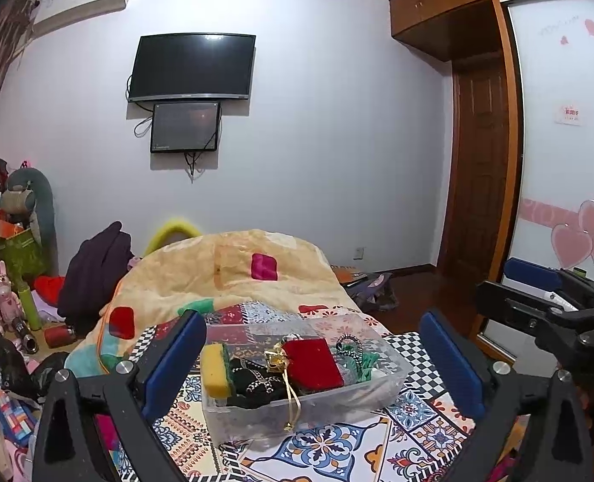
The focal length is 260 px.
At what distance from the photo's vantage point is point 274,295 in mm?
705

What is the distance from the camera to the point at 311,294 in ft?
2.550

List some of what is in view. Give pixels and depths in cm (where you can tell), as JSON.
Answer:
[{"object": "red velvet pouch", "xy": [314, 364], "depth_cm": 28.1}, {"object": "clear plastic bin", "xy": [314, 414]}, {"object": "folded yellow quilt", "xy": [237, 274], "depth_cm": 77.4}, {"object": "wooden door", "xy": [479, 168], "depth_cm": 165.8}, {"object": "yellow-green sponge", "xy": [214, 370], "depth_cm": 23.5}]

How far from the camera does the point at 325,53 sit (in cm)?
144.2

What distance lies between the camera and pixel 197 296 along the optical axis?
690 millimetres

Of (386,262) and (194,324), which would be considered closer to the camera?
(194,324)

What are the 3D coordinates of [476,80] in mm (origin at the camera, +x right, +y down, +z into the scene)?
(1482, -1360, 1487)

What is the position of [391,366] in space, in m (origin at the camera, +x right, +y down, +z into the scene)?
(0.129, 0.176, 0.316)

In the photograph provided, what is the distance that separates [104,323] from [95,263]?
0.832 feet

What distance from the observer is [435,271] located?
223.7 cm

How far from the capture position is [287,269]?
85.4 centimetres

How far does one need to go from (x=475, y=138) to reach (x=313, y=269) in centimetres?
184.6

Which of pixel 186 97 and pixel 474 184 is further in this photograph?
pixel 474 184

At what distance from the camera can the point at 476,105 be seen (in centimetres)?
157.2

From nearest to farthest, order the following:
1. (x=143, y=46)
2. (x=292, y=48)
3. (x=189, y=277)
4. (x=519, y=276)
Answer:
1. (x=519, y=276)
2. (x=189, y=277)
3. (x=143, y=46)
4. (x=292, y=48)

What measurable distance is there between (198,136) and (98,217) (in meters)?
0.820

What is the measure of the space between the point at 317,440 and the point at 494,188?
2057 millimetres

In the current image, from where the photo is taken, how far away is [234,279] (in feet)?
2.497
